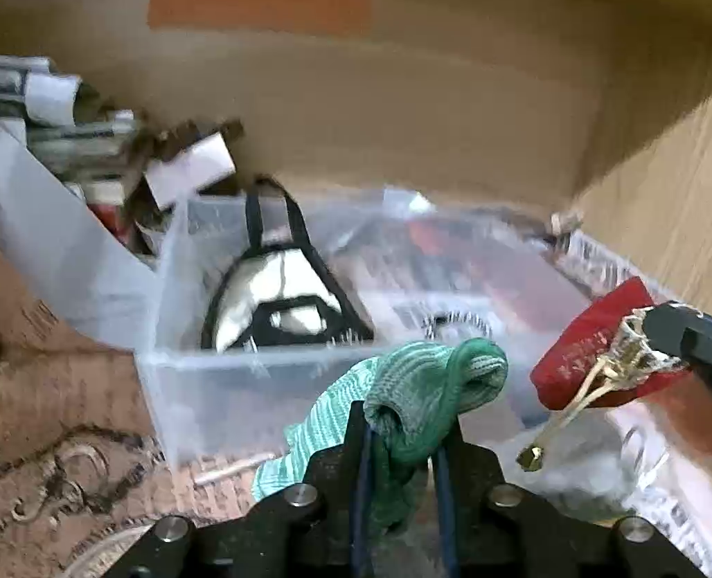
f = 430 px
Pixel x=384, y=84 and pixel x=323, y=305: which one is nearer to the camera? Pixel x=323, y=305
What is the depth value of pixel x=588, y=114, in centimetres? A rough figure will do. 45 cm
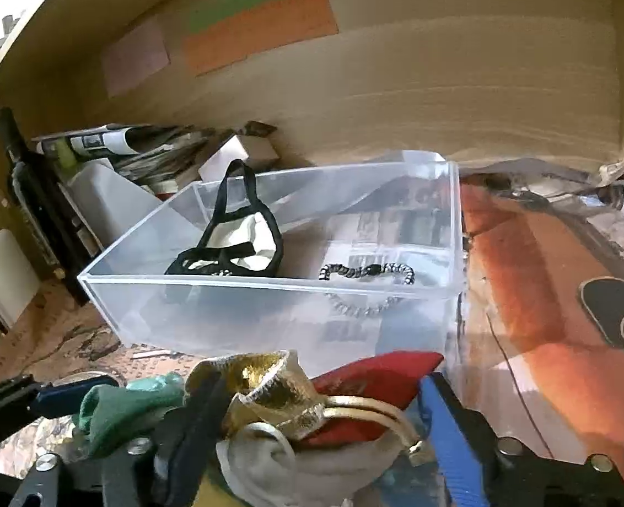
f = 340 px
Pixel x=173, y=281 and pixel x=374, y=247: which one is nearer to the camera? Pixel x=173, y=281
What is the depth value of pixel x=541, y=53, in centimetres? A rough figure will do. 25 cm
